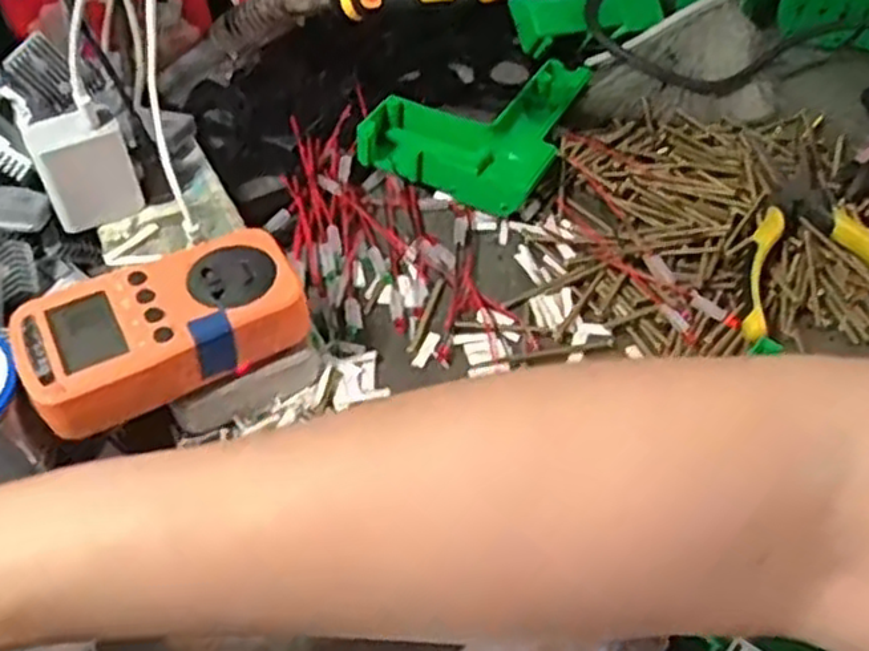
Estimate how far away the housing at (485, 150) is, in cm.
56.2
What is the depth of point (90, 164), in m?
0.456
